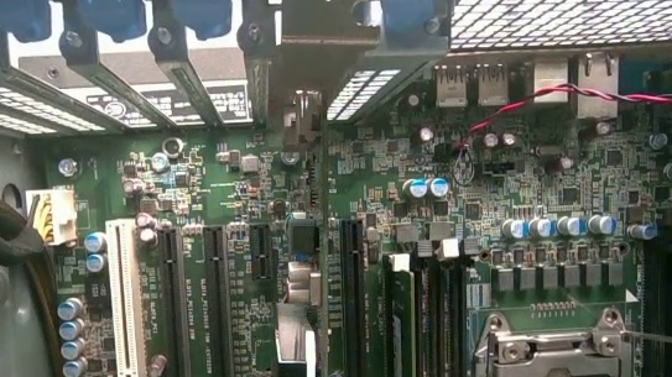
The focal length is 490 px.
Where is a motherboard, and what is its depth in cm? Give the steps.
Position in the image: (480, 268)
Endpoints: (59, 311), (643, 281)
Span in pixels = √((643 − 59)² + (311 − 281)²) = 585 px
Real span ≈ 27.2 cm
Depth = focal length × real span ÷ span in pixels = 490 × 27.2 ÷ 585 = 22.8 cm
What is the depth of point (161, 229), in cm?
21.8
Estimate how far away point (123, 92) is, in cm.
14.2
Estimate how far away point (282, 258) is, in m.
0.223
